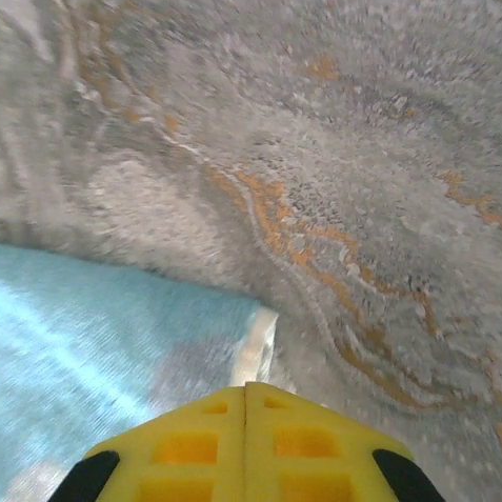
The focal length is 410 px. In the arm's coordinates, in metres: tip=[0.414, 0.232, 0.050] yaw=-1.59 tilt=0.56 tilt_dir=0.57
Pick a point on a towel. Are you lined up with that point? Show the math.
Towel: pixel (39, 354)
Where the gripper would land: (277, 370)
Error right in the picture ≈ -0.084 m
Error up in the picture ≈ 0.001 m
Picture right, in the arm's axes = (cos(yaw), sin(yaw)) = (cos(-1.59), sin(-1.59)) = (-0.019, -1.000)
Picture up, in the arm's axes = (-sin(yaw), cos(yaw)) = (1.000, -0.019)
Move = error right × picture right + error up × picture up = -0.084 × (-0.019, -1.000) + 0.001 × (1.000, -0.019) = (0.003, 0.084) m
Goal = tip + move = (0.414, 0.232) + (0.003, 0.084) = (0.417, 0.316) m
Length of the move = √(0.003² + 0.084²) = 0.084 m
Lined up (within 0.02 m)? 0.084 ≥ 0.02, so no
